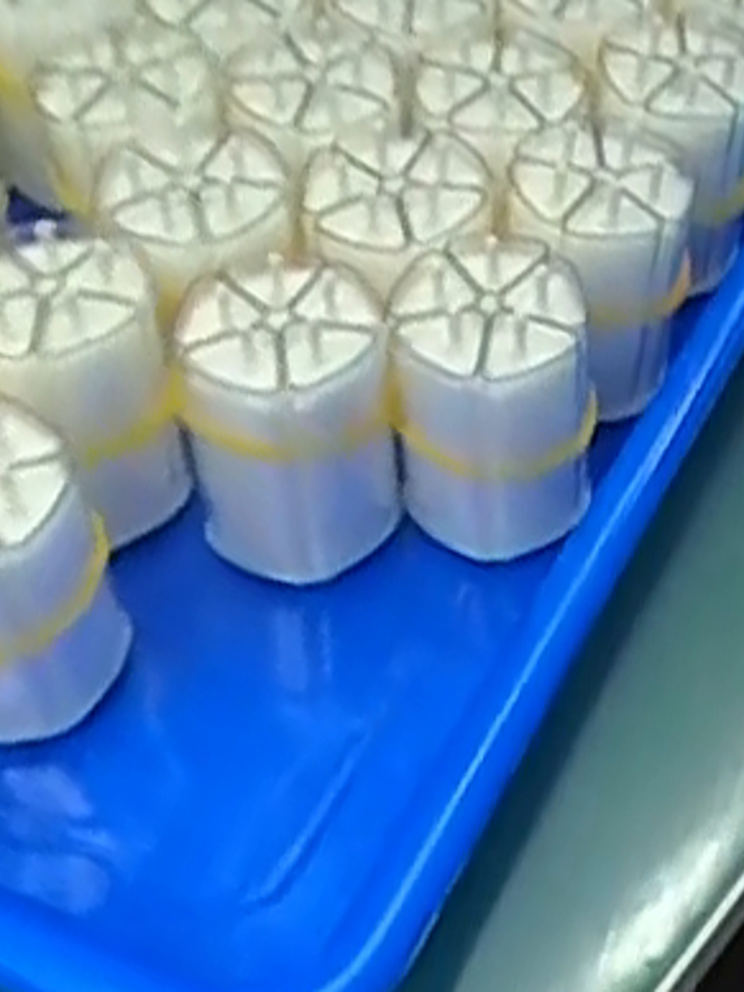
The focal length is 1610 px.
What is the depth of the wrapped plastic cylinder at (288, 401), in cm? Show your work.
Endpoints: (273, 255), (300, 585)
True size ≈ 6.6 cm
Size in the image = √((300 − 273)² + (585 − 255)²) = 331 px
Depth = focal length × true size / size in the image = 1610 × 6.6 / 331 = 32.1 cm
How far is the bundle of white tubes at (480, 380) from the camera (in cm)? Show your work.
Endpoints: (480, 240), (506, 561)
True size ≈ 6.5 cm
Size in the image = √((506 − 480)² + (561 − 240)²) = 322 px
Depth = focal length × true size / size in the image = 1610 × 6.5 / 322 = 32.5 cm
